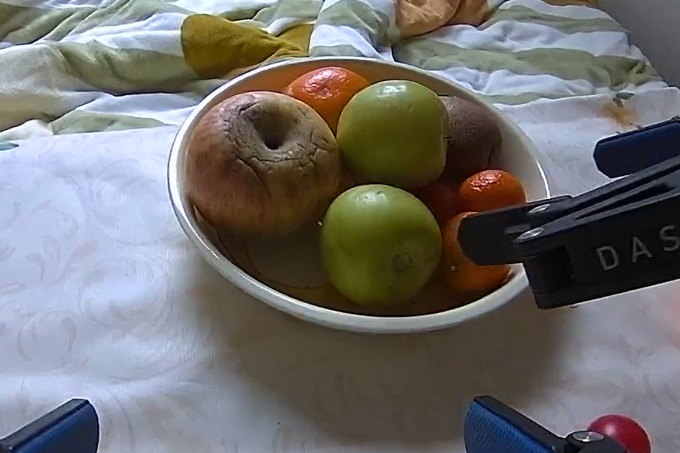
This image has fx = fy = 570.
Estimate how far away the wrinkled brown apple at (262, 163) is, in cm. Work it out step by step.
Actual size ~ 6.6 cm
Edge pixels: (184, 163), (339, 163)
Size in pixels = 339 - 184 = 155 px
Distance from the camera = focal length * actual size / size in pixels = 570 * 6.6 / 155 = 24.3 cm
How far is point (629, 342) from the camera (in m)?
0.249
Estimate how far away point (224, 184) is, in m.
0.230
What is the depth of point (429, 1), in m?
0.785
